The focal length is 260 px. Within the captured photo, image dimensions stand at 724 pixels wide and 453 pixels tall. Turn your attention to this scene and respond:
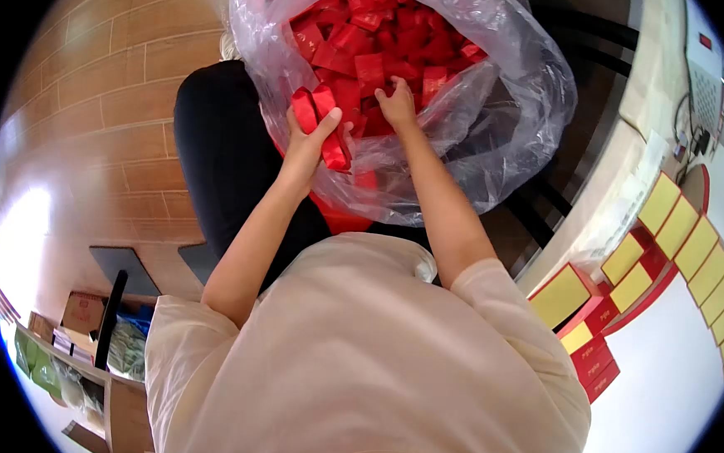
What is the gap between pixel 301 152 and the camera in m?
0.29

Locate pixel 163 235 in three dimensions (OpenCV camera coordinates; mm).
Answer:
(-894, 43, 896)

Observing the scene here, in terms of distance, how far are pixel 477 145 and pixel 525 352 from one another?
0.39 meters

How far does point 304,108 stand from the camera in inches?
11.80

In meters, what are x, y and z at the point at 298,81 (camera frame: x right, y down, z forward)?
(-0.107, -0.236, 0.361)

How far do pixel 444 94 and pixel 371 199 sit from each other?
279 millimetres

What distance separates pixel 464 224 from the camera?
12.13 inches

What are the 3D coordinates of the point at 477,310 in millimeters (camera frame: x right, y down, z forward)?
(112, 83, 222)

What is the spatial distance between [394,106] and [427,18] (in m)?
0.27

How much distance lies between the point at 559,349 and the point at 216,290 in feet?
1.25

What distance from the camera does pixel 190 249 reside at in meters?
0.99

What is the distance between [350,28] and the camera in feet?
1.26

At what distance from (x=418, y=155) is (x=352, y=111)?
0.21 m

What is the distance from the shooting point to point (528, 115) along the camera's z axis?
0.35 meters

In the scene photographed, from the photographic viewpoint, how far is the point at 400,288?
27.3cm

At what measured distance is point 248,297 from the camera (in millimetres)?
305

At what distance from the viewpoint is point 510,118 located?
0.39m
